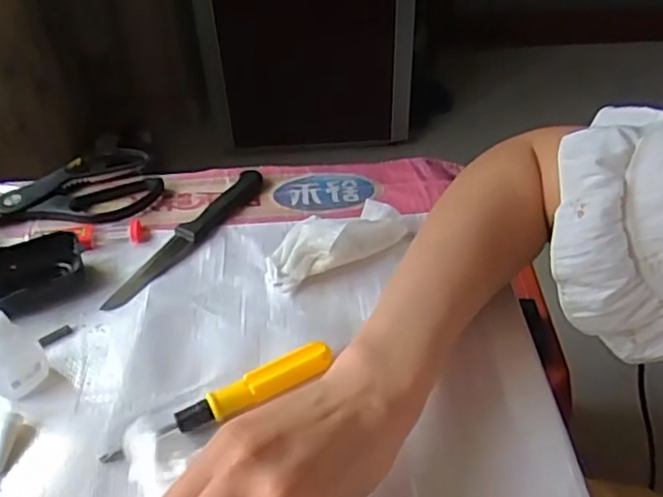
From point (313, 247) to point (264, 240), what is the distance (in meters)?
0.069

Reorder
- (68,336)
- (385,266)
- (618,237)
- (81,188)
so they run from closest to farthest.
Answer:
(618,237)
(68,336)
(385,266)
(81,188)

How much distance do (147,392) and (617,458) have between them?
1.027 metres

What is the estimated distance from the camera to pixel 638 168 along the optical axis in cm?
36.1

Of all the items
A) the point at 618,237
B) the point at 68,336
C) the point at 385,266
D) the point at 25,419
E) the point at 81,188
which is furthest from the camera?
the point at 81,188

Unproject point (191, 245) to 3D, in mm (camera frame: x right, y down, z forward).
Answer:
(-109, -3, 513)

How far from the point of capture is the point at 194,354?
0.435 metres

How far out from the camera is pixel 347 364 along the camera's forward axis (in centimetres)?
35.1

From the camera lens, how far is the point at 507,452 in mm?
380

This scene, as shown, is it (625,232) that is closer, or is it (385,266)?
(625,232)

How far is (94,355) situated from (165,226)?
0.135 meters

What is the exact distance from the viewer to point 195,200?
56.1 centimetres

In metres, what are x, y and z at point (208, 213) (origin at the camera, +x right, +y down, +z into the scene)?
(-0.100, -0.029, 0.534)

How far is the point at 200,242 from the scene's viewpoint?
0.517 m

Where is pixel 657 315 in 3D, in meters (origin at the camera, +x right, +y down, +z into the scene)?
(0.191, 0.039, 0.385)

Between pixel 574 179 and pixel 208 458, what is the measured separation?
249 mm

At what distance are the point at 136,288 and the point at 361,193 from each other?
204mm

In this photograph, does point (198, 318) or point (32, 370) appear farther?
point (198, 318)

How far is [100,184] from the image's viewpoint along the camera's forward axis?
1.871 feet

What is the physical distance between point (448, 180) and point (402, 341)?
0.834ft

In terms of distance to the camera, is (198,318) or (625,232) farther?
(198,318)

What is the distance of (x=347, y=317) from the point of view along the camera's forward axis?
1.509 feet

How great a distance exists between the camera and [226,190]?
56.9cm
